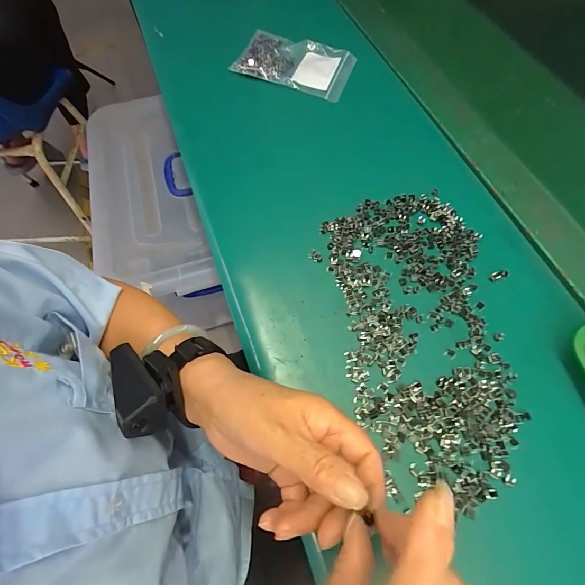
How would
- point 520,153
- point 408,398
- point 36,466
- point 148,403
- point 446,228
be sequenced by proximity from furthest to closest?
point 520,153 → point 446,228 → point 408,398 → point 148,403 → point 36,466

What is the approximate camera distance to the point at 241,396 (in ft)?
0.728

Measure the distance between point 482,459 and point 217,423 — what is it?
20.0 cm

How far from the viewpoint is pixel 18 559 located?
0.527 ft

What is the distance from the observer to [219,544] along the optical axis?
36.8 cm

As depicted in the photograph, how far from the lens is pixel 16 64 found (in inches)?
35.51

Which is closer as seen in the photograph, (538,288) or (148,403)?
(148,403)

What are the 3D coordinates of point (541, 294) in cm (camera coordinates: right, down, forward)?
(23.1, 0.2, 31.7)

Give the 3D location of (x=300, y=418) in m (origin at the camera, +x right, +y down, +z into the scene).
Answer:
(0.005, 0.078, 0.210)

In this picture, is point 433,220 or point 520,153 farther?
point 520,153

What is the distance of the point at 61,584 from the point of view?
17.7 cm

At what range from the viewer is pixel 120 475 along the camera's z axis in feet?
0.723

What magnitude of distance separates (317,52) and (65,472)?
552mm

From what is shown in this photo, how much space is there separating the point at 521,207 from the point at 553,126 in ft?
0.516

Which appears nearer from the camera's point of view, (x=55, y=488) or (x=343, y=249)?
(x=55, y=488)

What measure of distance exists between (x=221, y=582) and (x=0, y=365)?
31.3 centimetres

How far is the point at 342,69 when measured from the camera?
1.529ft

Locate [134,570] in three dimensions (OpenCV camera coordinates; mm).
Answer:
(-100, 175, 216)

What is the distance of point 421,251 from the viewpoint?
338 mm

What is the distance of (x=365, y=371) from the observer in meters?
0.288

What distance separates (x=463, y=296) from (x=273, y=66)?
38.4 centimetres

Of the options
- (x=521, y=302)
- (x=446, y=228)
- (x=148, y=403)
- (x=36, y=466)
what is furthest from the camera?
(x=446, y=228)

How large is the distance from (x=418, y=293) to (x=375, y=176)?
0.393 m
